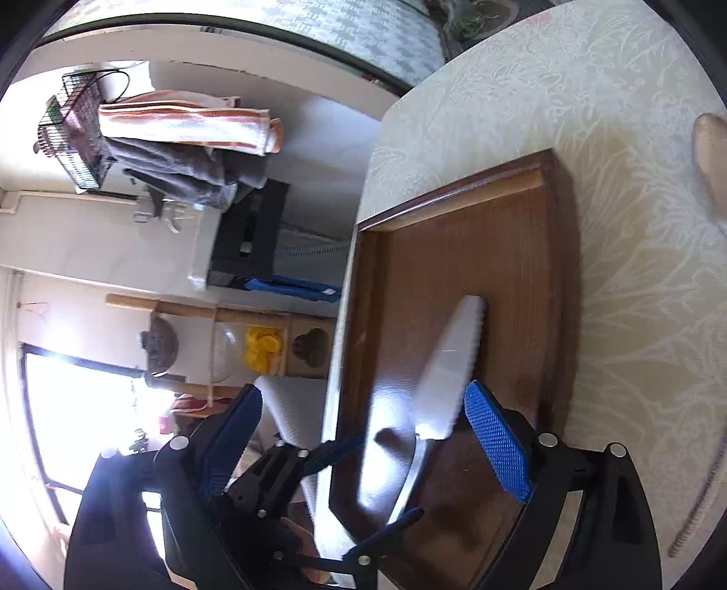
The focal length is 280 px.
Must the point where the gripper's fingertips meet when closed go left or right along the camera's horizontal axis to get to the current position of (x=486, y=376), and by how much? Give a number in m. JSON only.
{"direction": "right", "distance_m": 0.066}

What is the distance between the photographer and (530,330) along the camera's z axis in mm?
120

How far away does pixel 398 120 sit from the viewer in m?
0.27

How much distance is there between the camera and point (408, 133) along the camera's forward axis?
24.7 cm

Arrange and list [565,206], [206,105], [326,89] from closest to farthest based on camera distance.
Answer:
[565,206] → [206,105] → [326,89]

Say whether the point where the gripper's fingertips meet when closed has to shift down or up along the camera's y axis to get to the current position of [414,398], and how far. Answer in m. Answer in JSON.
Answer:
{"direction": "down", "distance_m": 0.022}

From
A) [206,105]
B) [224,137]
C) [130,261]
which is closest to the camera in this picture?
[206,105]

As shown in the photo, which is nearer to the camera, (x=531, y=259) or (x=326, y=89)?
(x=531, y=259)

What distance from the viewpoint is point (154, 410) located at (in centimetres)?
110.0

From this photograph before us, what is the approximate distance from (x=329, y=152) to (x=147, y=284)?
915mm

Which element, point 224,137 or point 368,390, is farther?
point 224,137

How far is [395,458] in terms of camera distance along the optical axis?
188 mm

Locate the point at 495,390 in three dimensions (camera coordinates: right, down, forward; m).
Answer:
(0.071, 0.045, 0.131)

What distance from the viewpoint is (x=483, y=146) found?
0.541 ft

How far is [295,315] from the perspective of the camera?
1.20 metres

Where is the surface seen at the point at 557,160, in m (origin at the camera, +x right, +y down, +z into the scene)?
(0.091, -0.068, 0.093)

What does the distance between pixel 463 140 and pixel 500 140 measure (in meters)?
0.04

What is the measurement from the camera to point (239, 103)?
412 millimetres

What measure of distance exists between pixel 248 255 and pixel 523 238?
802 millimetres

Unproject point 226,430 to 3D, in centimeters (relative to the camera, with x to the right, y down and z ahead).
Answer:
(-4.6, 4.2, 7.8)

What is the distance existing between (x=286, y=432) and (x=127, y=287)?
36.89 inches

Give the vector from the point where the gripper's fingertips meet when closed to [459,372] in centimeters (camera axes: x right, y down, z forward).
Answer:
(5.2, 0.0, 1.6)

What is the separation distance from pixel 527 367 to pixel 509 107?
17.7 centimetres

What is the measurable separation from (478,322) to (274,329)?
113.8 cm

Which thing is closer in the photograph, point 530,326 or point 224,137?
point 530,326

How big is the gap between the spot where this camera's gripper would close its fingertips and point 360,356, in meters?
0.11

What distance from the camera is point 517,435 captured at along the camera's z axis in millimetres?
73
